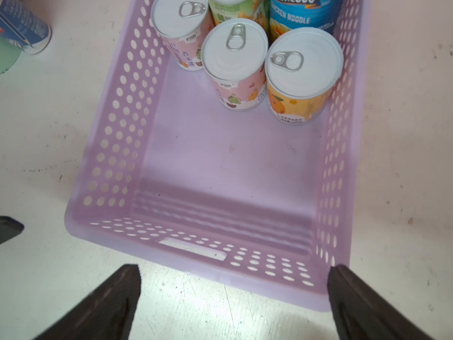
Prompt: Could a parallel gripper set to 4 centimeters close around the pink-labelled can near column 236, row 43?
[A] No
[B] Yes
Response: A

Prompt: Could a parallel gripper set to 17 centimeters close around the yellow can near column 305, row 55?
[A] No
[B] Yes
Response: B

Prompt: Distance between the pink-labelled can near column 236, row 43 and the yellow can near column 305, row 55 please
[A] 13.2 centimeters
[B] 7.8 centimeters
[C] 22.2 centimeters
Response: B

